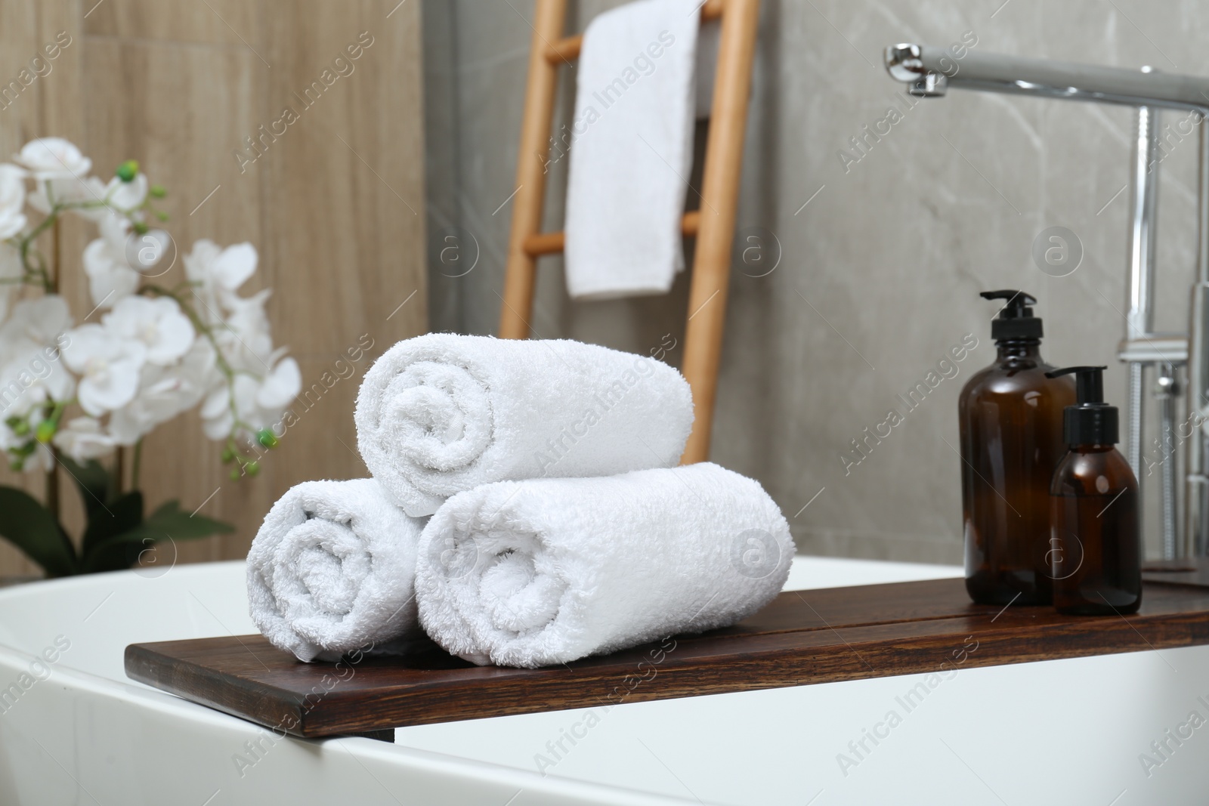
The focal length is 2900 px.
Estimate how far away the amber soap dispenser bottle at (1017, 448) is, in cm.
185.2
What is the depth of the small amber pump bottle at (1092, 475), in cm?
179.4
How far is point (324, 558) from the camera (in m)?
1.696
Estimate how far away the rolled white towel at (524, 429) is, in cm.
169.3
